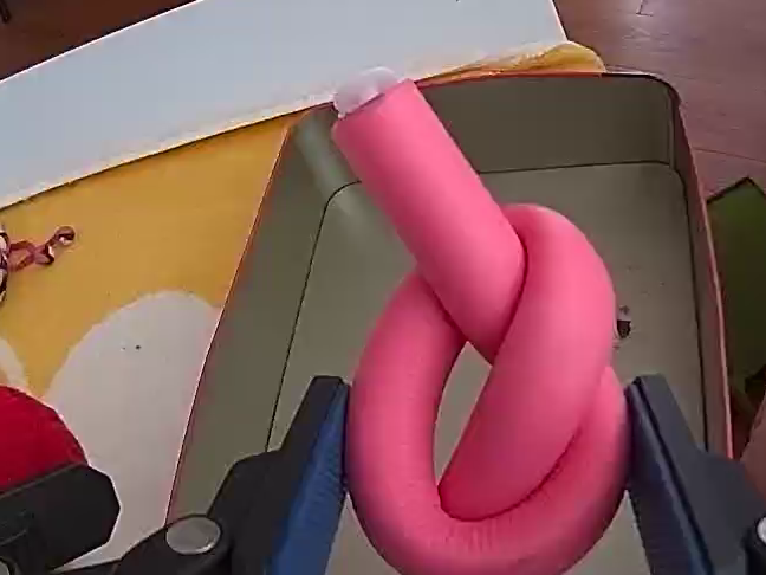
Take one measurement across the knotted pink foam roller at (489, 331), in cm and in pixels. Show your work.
Physical span ≈ 3.9 cm
Endpoints: (370, 336), (615, 327)
Span in the image = √((615 − 370)² + (336 − 327)²) = 245 px
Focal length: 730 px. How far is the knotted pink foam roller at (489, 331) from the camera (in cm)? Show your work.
Distance from the camera = focal length × physical span ÷ span in the image = 730 × 3.9 ÷ 245 = 11.6 cm
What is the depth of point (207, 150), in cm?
41.8
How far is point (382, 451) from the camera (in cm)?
10.5
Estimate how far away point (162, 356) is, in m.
0.330
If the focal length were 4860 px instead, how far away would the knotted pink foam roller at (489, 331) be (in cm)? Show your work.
Distance from the camera = focal length × physical span ÷ span in the image = 4860 × 3.9 ÷ 245 = 77.4 cm
